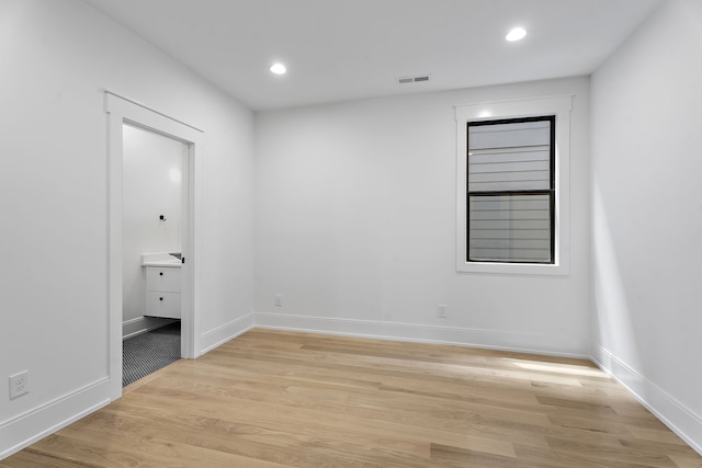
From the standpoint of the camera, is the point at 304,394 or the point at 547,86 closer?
the point at 304,394

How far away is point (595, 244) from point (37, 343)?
4208mm

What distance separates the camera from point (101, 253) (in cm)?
229

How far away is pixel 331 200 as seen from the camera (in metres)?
3.93

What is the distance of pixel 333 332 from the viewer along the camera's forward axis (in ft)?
12.9

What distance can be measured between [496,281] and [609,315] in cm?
94

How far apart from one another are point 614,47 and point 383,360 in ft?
10.6

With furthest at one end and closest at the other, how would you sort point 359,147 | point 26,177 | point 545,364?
point 359,147, point 545,364, point 26,177

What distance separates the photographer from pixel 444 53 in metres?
2.80

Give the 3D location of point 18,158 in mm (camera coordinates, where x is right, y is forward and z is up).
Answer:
(-1798, 1832, 409)

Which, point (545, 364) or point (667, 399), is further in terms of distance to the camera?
point (545, 364)

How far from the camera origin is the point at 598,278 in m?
3.04

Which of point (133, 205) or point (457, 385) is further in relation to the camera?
point (133, 205)

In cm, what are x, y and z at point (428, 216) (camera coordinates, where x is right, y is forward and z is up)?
(83, 362, 19)

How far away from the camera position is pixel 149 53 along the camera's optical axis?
2.67 m

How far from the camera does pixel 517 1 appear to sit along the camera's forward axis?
2.17 meters

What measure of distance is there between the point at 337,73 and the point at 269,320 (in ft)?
9.43

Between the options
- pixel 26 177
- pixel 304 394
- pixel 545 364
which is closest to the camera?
pixel 26 177

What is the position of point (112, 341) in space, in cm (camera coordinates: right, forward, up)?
(-166, 236, -75)

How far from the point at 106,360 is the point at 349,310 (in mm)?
2273

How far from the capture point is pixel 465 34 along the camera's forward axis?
2.53 metres

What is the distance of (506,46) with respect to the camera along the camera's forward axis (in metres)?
2.69

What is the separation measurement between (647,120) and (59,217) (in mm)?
3862
